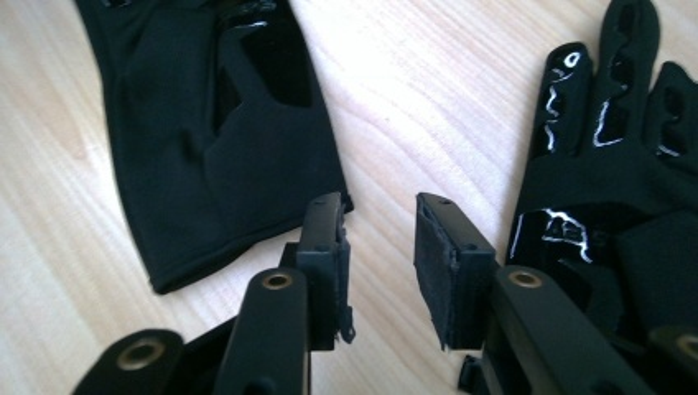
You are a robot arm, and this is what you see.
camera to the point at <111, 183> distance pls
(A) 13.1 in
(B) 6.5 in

(B) 6.5 in

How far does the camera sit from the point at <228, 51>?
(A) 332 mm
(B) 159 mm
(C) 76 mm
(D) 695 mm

(B) 159 mm

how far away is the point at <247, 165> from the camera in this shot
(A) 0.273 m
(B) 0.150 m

(B) 0.150 m

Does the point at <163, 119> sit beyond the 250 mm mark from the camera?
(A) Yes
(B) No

(B) No

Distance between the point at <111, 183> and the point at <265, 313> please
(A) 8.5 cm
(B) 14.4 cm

(B) 14.4 cm

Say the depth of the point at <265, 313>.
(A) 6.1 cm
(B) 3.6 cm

(A) 6.1 cm

